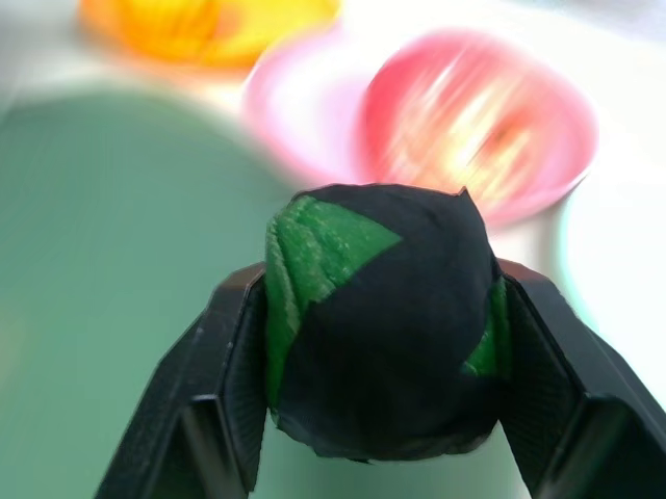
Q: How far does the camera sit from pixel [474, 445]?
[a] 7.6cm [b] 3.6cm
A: a
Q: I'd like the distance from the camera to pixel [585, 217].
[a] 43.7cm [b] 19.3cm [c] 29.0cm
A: b
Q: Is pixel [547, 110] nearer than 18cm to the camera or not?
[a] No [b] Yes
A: a
